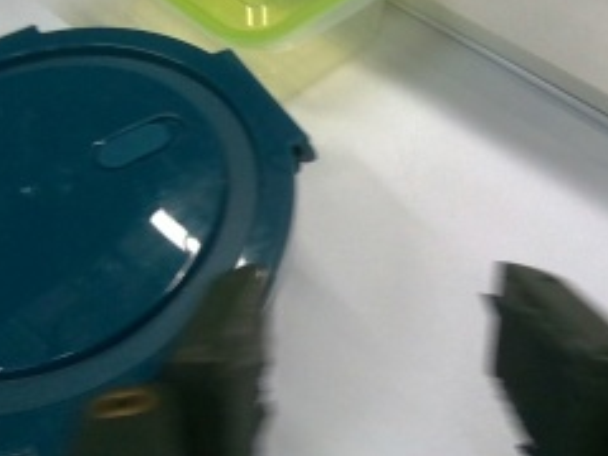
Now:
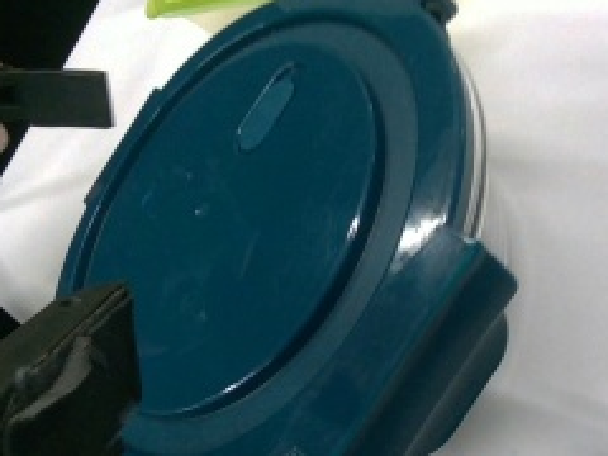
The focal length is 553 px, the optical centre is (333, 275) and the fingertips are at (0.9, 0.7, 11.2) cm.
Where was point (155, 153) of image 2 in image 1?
out of view
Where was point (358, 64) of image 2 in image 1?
[227, 153]
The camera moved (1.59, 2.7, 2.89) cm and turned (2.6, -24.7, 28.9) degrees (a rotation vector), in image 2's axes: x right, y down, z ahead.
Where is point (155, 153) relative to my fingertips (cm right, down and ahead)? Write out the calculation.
Match in image 1: out of view, so can't triangulate
Estimated depth: about 17.8 cm
Right of the camera = (x - centre x) * depth / focal length = (155 - 333) * 17.8 / 553 = -5.7 cm
Down from the camera = (y - centre y) * depth / focal length = (153 - 275) * 17.8 / 553 = -3.9 cm
Offset = (right, down, depth) - fingertips = (-5.7, -3.9, 17.8) - (0.9, 0.7, 11.2) = (-6.6, -4.6, 6.6) cm
Would closing now pinch that exact spot? no
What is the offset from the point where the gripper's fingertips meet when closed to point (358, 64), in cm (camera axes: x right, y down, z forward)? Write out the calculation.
Match in image 1: (227, 153)
Lens distortion: small
With the camera's turn undone = (227, 153) rotated by (-2.6, 24.7, -28.9) degrees = (419, 186)
Shift in y = 186 - 64 = 122 px
Pixels from centre = 186 - 275 = -89 px
Depth = (focal length * move down - pixels from centre * move ahead) / shift = (553 * 2.7 - (-89) * 2.89) / 122 = (1493.1 - (-257.21)) / 122 = 1750.31 / 122 = 14.3 cm
Right of the camera = (x - centre x) * depth / focal length = (358 - 333) * 14.3 / 553 = 0.6 cm
Down from the camera = (y - centre y) * depth / focal length = (64 - 275) * 14.3 / 553 = -5.5 cm
Offset = (right, down, depth) - fingertips = (0.6, -5.5, 14.3) - (0.9, 0.7, 11.2) = (-0.3, -6.2, 3.1) cm
Would closing now pinch that exact spot? no
